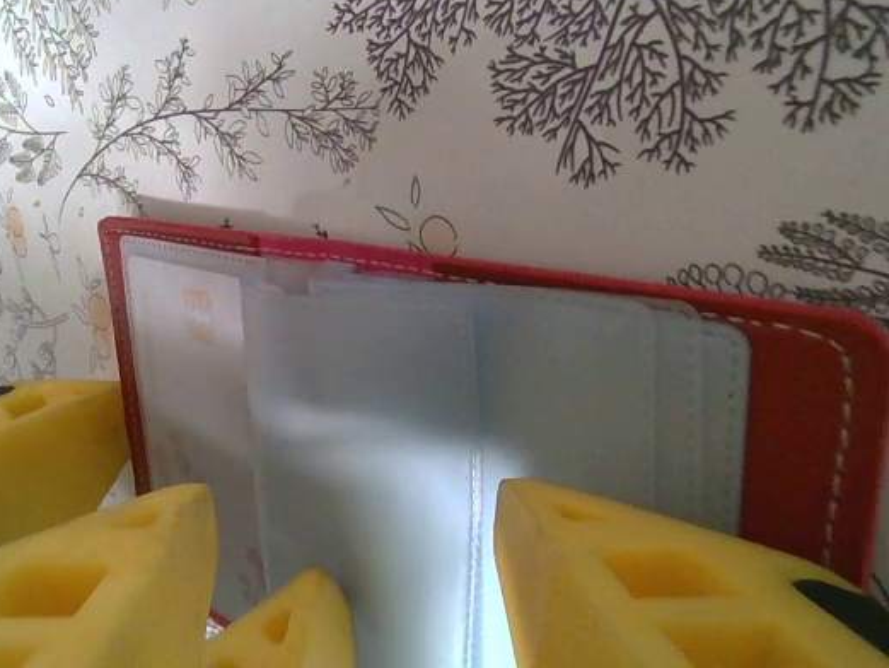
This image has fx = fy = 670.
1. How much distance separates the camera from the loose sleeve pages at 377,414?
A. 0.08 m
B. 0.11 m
B. 0.11 m
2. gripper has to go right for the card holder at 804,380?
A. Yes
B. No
A. Yes
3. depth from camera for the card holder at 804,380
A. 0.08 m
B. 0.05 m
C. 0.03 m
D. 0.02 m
A. 0.08 m
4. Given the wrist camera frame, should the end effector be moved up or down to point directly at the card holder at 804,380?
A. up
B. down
A. up
